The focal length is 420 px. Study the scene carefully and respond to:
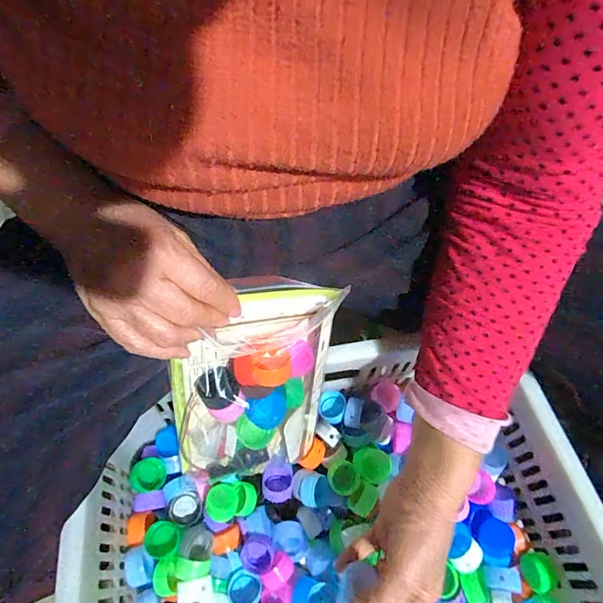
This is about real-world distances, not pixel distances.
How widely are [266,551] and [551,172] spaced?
0.408 metres

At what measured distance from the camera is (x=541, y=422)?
1.263 ft

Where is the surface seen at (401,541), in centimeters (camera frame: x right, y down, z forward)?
(7.5, 18.0, 31.5)

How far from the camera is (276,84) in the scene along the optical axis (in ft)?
0.634

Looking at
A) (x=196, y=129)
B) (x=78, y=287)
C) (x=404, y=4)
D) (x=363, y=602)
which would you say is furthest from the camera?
(x=363, y=602)

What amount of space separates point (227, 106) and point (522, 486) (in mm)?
435

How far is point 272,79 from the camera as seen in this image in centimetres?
19.2

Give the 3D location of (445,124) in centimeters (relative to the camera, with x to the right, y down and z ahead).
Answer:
(7.3, -8.9, 21.1)

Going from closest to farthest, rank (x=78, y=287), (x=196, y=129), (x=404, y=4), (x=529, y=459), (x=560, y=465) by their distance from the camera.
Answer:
(x=404, y=4) → (x=196, y=129) → (x=78, y=287) → (x=560, y=465) → (x=529, y=459)

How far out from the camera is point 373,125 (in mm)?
207

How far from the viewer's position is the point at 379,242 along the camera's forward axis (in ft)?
1.132

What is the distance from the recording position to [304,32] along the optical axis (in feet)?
0.578

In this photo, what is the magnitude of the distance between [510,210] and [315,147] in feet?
0.517

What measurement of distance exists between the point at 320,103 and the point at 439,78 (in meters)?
0.055

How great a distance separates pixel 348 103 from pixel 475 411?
0.230m

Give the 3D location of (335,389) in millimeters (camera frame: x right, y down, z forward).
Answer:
(39, 99, 473)

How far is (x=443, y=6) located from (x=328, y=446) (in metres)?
0.397

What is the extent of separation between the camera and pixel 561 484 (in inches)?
14.30

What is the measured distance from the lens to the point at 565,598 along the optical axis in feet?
1.250

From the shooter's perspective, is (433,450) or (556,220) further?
(433,450)

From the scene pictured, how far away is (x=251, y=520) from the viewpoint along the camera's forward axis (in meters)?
0.428

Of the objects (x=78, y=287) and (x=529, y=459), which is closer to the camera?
(x=78, y=287)

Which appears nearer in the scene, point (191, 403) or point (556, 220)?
point (556, 220)
